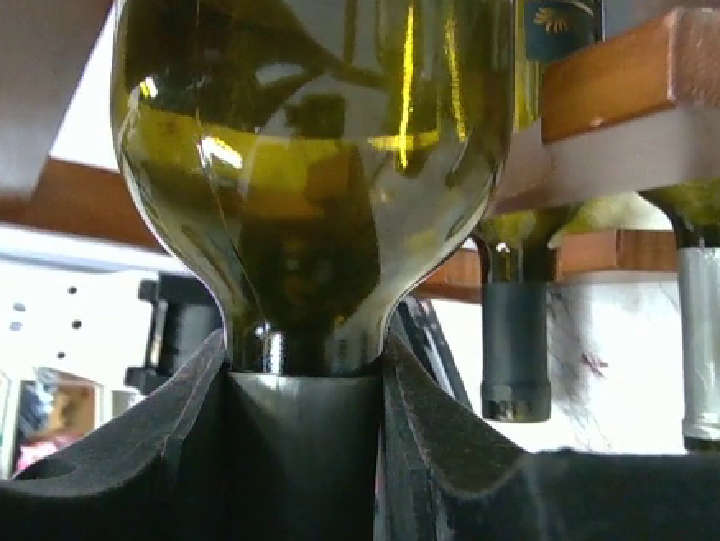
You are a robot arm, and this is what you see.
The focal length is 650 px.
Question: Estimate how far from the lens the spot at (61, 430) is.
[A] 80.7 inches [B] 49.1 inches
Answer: [A]

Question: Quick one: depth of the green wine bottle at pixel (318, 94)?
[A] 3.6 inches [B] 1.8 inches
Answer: [A]

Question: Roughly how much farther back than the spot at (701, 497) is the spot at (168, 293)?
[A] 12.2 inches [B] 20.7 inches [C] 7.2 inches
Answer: [A]

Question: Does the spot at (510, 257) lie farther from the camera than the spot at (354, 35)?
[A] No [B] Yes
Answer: [B]

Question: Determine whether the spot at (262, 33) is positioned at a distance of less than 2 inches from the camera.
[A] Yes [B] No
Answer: [B]

